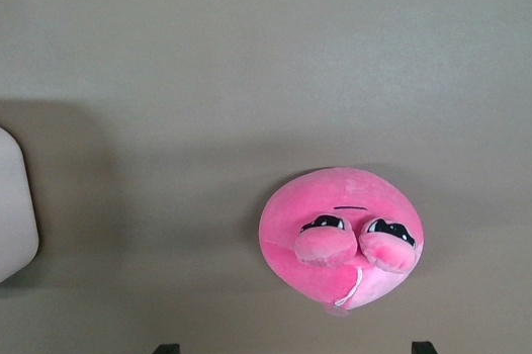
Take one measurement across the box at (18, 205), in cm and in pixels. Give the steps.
Actual span ≈ 15.7 cm
Edge pixels: (18, 143), (18, 271)
Apparent span = 271 - 143 = 128 px
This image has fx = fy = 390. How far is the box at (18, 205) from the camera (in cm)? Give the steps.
Distance from the camera = focal length * actual span / apparent span = 390 * 15.7 / 128 = 47.8 cm
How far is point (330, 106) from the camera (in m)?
0.479
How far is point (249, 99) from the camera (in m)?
0.477
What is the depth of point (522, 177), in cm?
50.0
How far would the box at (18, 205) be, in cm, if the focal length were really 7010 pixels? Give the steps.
Distance from the camera = focal length * actual span / apparent span = 7010 * 15.7 / 128 = 859.8 cm
